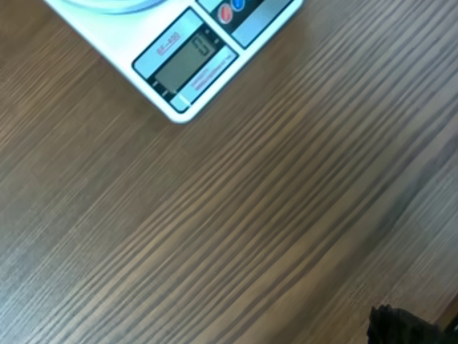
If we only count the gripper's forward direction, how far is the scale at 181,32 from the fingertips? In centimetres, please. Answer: About 27.5 cm, forward only.
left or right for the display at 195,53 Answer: The answer is right.
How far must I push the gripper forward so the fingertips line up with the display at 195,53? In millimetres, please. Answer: Roughly 268 mm.
